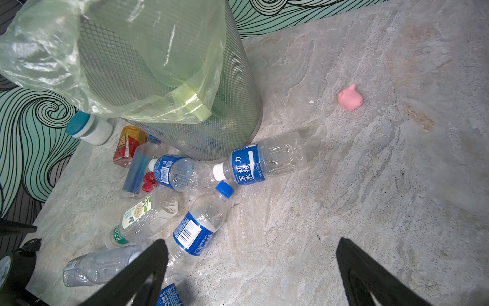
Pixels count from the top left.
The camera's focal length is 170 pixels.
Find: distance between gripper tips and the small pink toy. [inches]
12.0 inches
